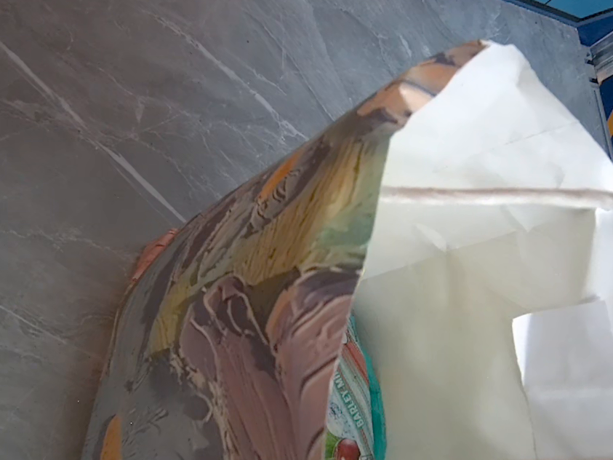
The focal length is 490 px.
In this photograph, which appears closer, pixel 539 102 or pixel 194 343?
pixel 194 343

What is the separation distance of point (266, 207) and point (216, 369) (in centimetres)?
4.1

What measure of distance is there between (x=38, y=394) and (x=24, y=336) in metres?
0.034

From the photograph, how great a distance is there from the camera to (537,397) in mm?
209

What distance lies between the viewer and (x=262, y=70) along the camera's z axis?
0.447 m

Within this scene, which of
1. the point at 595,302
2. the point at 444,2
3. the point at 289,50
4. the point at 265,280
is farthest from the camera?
the point at 444,2

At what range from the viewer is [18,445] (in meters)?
0.277

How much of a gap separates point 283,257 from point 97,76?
0.316 meters

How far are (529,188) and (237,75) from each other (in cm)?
29.9

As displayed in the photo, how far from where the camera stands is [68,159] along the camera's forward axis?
0.342 m

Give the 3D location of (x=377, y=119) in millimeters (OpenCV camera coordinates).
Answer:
(16, -23, 116)

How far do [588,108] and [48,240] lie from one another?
30.37 inches

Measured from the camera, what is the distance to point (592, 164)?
0.638ft

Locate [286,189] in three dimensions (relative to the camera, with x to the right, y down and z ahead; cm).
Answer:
(-0.5, -0.9, 12.7)

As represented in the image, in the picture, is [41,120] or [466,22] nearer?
[41,120]

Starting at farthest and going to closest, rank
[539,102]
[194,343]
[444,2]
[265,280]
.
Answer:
[444,2] > [539,102] > [194,343] > [265,280]

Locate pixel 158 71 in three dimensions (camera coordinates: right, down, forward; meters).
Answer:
(-0.112, -0.109, 0.395)

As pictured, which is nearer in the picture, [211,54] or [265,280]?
[265,280]

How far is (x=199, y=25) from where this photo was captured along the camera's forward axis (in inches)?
16.81

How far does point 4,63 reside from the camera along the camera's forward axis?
13.41 inches

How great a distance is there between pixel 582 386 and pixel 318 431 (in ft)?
0.533

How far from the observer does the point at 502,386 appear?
0.731 ft

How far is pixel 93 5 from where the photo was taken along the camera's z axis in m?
0.384
